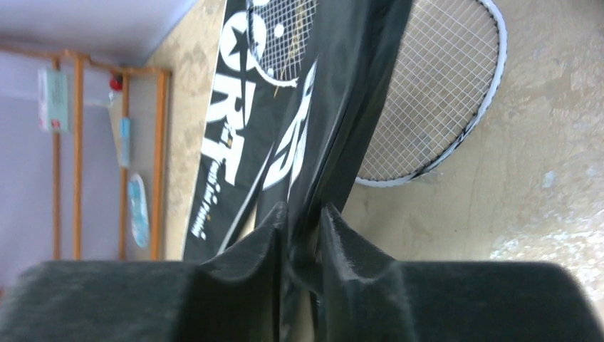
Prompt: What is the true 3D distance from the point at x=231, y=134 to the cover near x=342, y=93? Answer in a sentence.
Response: The distance of the point at x=231, y=134 from the cover near x=342, y=93 is about 0.416 m.

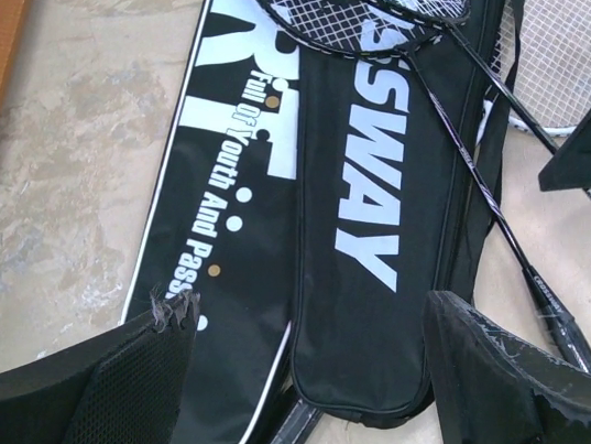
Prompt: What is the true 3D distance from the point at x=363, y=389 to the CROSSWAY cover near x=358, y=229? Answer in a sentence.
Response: The distance of the point at x=363, y=389 from the CROSSWAY cover near x=358, y=229 is about 0.116 m.

